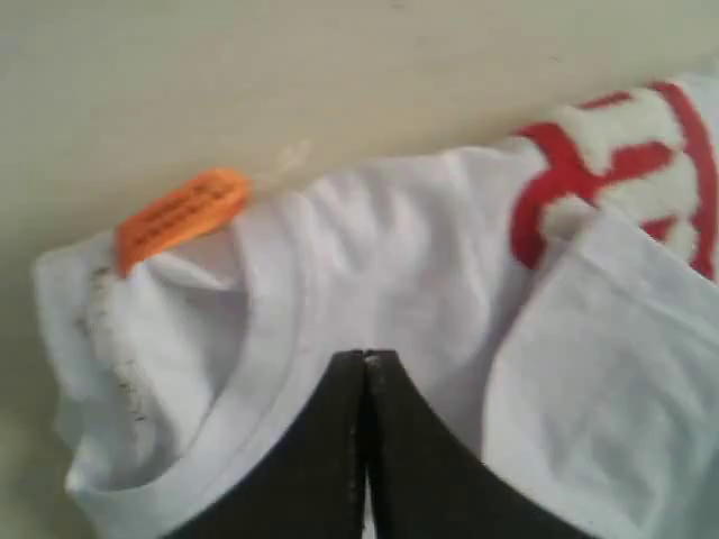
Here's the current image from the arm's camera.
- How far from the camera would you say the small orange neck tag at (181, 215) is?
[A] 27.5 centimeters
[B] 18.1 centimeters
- B
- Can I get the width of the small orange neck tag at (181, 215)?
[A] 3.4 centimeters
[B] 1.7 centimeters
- B
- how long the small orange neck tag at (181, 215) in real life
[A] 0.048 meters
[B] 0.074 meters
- A
